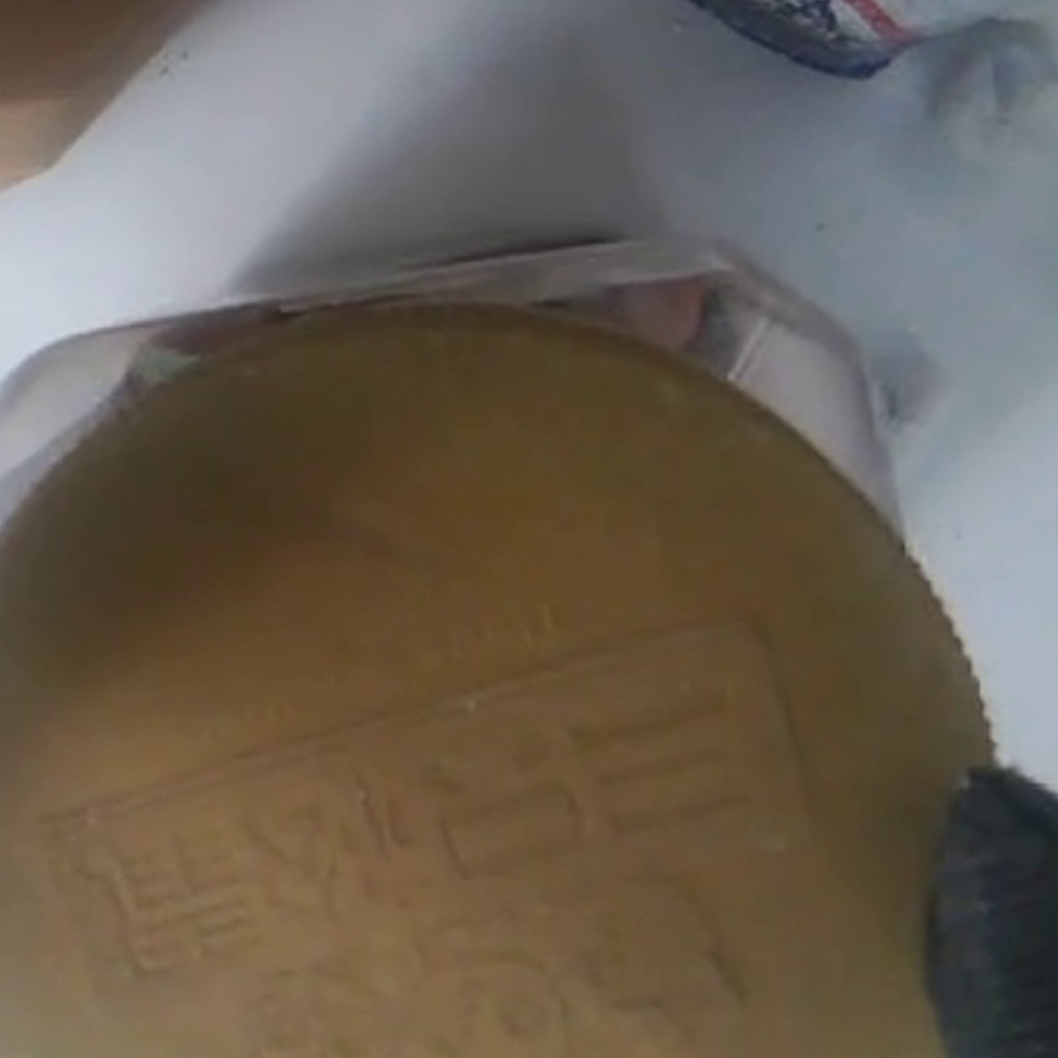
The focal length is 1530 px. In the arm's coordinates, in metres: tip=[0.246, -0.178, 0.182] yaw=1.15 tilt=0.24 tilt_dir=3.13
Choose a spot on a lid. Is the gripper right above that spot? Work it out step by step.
Lid: at (426, 794)
Going straight down, the gripper lands at: (347, 882)
Gap right in the picture ≈ 0.005 m
Gap up in the picture ≈ 0.008 m
Picture right, in the arm's axes = (cos(yaw), sin(yaw)) = (cos(1.15), sin(1.15)) = (0.408, 0.913)
Picture up, in the arm's axes = (-sin(yaw), cos(yaw)) = (-0.913, 0.408)
Move = gap right · picture right + gap up · picture up = 0.005 · (0.408, 0.913) + 0.008 · (-0.913, 0.408) = (-0.005, 0.008) m
New position = tip + move = (0.246, -0.178) + (-0.005, 0.008) = (0.241, -0.170) m
Length of the move = √((-0.005)² + 0.008²) = 0.009 m
Lined up (within 0.02 m)? 0.009 < 0.02, so yes
